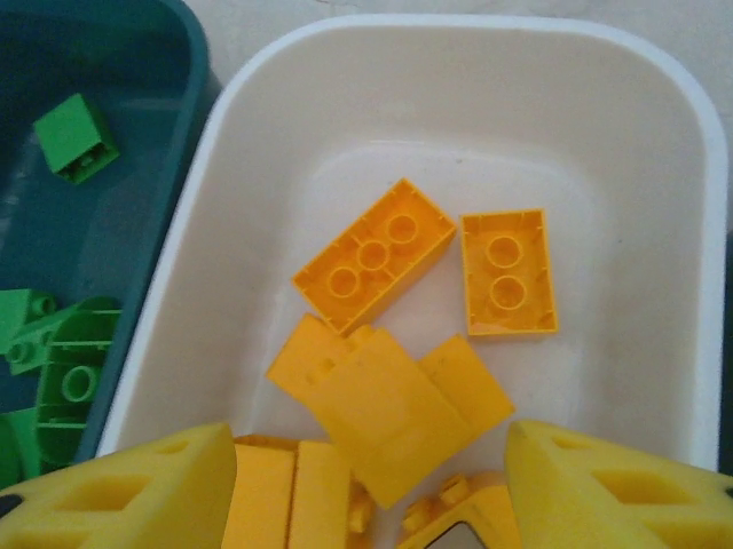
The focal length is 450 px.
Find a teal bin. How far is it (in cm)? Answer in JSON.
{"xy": [77, 243], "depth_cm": 23.9}
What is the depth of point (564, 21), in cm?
14.0
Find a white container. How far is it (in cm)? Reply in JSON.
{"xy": [568, 119], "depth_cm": 16.4}
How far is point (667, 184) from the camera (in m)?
0.141
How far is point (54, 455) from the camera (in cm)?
16.8
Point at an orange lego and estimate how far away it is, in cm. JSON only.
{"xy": [391, 246], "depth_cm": 17.8}
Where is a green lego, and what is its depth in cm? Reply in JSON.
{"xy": [75, 137], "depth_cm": 23.6}
